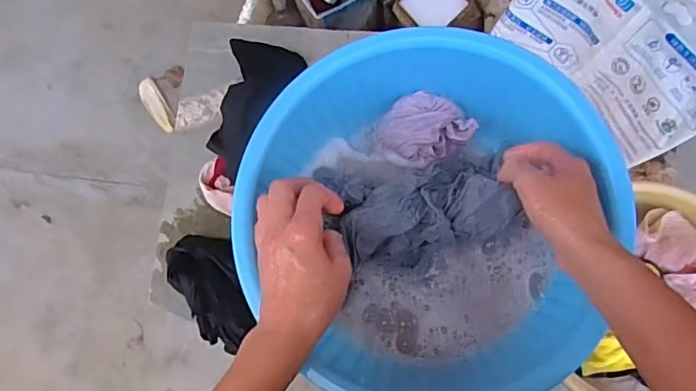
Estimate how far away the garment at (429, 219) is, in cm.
56.1
